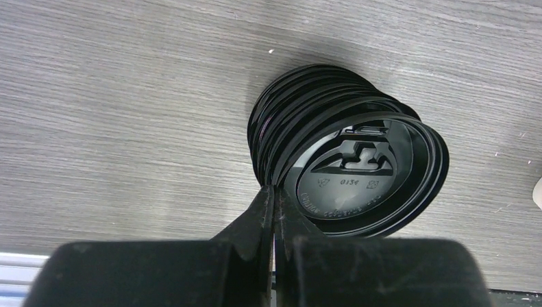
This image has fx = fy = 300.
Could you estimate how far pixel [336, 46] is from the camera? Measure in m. 0.188 metres
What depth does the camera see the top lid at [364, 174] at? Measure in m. 0.163 metres
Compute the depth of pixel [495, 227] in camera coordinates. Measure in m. 0.287 metres
